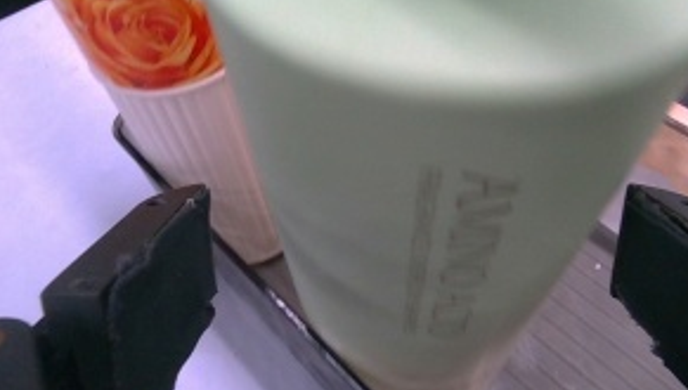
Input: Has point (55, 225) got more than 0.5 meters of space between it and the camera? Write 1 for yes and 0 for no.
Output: 0
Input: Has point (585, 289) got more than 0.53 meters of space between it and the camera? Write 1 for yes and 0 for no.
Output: 0
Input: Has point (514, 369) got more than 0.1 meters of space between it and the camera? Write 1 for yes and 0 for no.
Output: 1
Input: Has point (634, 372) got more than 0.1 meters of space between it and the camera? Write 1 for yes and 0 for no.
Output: 1
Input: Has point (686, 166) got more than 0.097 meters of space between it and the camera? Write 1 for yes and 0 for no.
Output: 1
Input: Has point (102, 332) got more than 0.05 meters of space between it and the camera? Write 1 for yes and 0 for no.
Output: 1
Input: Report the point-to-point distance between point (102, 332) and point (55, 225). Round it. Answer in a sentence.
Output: The estimated distance from point (55, 225) to point (102, 332) is 0.24 meters.
